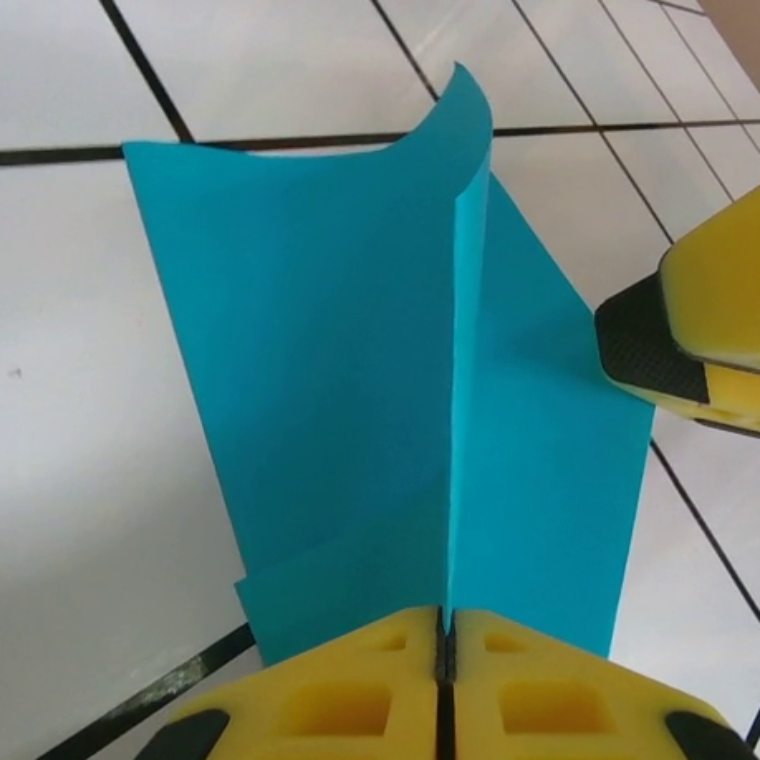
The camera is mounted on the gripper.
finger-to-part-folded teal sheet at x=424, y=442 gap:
6 cm
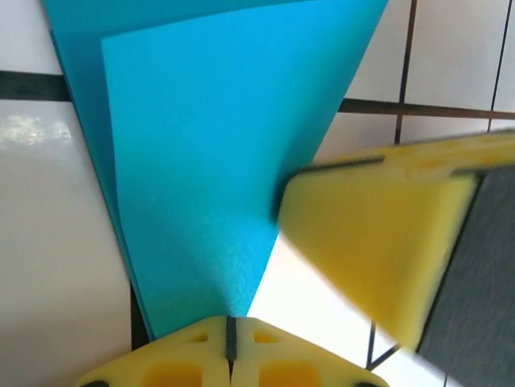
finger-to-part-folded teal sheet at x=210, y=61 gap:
6 cm
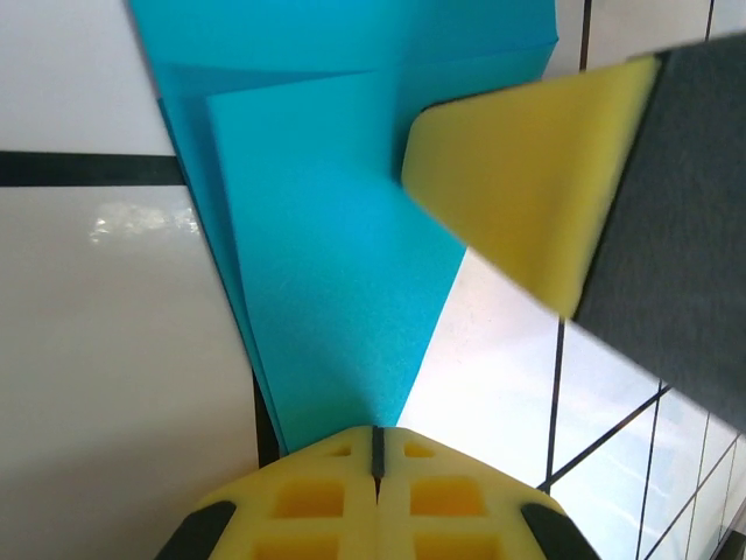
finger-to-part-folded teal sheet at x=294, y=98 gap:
7 cm
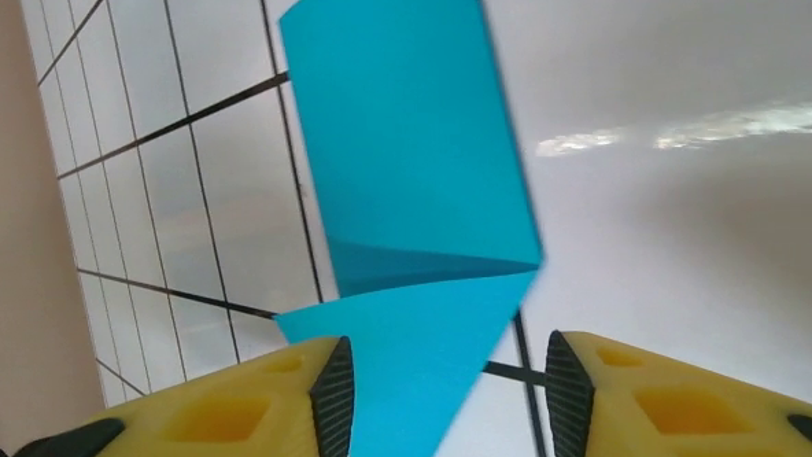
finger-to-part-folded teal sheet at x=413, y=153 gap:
8 cm
